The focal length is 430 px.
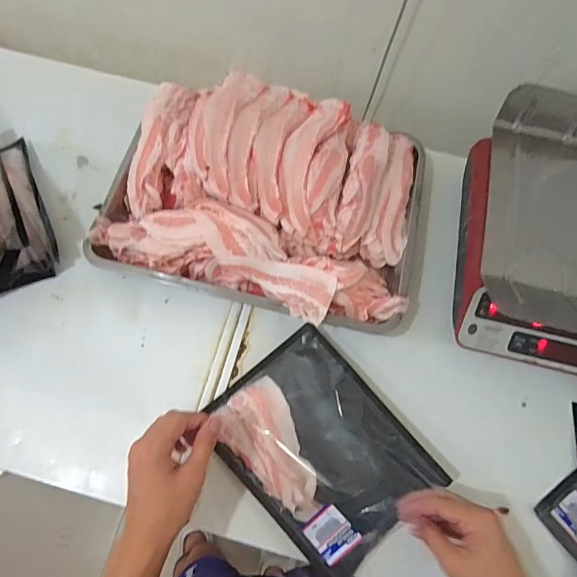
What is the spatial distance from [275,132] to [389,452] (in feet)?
1.47

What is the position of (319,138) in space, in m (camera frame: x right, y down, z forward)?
(0.043, -0.212, 0.620)

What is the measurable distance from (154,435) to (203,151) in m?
0.37

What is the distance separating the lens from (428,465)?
49.1 centimetres

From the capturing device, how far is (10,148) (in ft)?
2.13

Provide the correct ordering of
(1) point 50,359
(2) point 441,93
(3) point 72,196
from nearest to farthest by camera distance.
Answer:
1. (1) point 50,359
2. (3) point 72,196
3. (2) point 441,93

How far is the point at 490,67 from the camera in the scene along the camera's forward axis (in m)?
0.68

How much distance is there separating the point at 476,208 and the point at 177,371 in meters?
0.46

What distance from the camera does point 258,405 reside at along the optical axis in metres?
0.53

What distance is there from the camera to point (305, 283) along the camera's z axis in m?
0.56

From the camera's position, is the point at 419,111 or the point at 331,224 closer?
the point at 331,224

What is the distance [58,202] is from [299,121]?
376 millimetres

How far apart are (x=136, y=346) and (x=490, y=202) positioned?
0.50 meters

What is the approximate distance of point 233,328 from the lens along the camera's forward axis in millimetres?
581

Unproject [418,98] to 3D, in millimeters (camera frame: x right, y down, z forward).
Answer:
(213, -311, 731)

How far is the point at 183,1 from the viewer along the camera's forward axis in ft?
2.25

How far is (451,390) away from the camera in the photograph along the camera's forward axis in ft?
1.84

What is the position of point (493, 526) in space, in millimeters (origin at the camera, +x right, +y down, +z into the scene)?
(208, 242, 431)

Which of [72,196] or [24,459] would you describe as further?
[72,196]

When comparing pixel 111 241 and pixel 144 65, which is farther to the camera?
pixel 144 65

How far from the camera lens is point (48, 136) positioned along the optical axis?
67.7 cm

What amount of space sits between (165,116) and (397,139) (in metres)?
0.35

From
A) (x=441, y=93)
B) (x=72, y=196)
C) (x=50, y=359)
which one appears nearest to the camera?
(x=50, y=359)
